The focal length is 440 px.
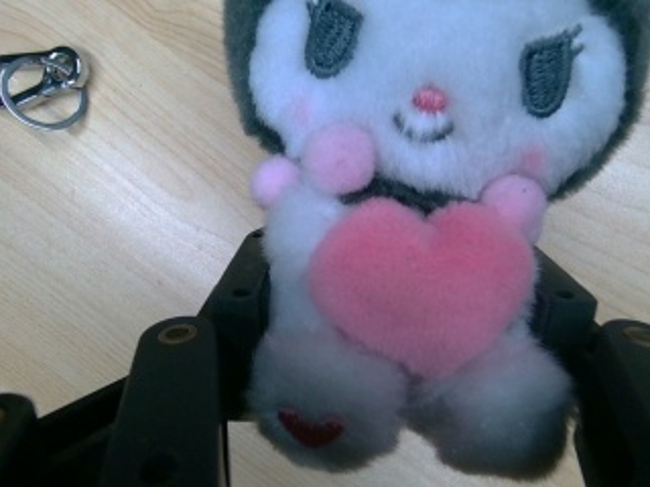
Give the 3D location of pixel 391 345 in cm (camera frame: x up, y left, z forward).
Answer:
(-1.6, -1.0, 6.9)

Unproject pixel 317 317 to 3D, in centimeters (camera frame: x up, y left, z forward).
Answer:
(-1.2, 0.1, 7.4)

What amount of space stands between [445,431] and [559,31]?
0.066 meters

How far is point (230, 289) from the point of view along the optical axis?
7.9 centimetres

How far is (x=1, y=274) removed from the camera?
20.6cm

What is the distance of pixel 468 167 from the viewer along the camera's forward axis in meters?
0.073

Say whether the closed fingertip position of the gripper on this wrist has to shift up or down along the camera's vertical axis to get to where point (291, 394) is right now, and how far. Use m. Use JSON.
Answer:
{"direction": "down", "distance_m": 0.018}

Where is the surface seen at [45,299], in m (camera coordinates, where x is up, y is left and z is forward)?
(-0.025, 0.126, 0.205)

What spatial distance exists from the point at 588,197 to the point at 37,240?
23.9 centimetres

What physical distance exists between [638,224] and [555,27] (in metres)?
0.143

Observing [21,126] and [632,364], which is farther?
[21,126]

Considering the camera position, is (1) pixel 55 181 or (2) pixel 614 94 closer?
(2) pixel 614 94

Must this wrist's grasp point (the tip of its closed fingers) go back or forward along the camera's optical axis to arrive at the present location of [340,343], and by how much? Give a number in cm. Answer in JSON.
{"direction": "back", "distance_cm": 4.0}

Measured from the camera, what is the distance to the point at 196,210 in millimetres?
194

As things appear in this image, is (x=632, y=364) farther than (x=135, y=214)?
No

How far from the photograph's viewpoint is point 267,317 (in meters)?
0.081

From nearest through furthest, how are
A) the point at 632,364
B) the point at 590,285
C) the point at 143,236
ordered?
the point at 632,364 → the point at 590,285 → the point at 143,236

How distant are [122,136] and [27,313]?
92 mm

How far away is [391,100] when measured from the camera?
2.84 inches

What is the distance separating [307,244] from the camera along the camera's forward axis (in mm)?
76

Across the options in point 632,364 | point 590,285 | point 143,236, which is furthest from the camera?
point 143,236

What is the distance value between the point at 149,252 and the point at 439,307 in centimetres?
16.2

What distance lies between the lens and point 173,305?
0.198m

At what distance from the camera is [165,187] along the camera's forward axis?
0.195 meters

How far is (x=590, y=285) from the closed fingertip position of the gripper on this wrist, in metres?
0.117

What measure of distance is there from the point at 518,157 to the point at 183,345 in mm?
62

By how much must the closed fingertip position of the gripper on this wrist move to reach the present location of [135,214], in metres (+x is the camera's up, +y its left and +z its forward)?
(0.019, 0.097, 0.086)
